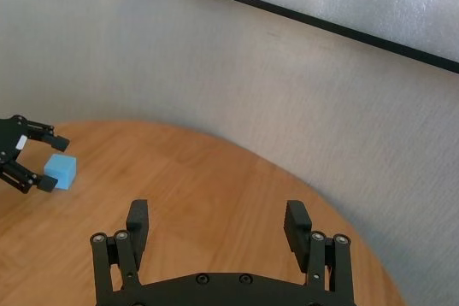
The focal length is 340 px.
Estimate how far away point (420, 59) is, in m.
0.388
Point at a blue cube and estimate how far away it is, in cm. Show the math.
Pixel: (61, 166)
Edges: (56, 187), (63, 154)
Size in the image = sqrt((63 - 56)^2 + (187 - 154)^2) = 34 px
Real size ≈ 4.2 cm
Depth = focal length * real size / size in the image = 340 * 4.2 / 34 = 42.0 cm
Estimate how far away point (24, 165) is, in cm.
45.3
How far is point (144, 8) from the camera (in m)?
0.649
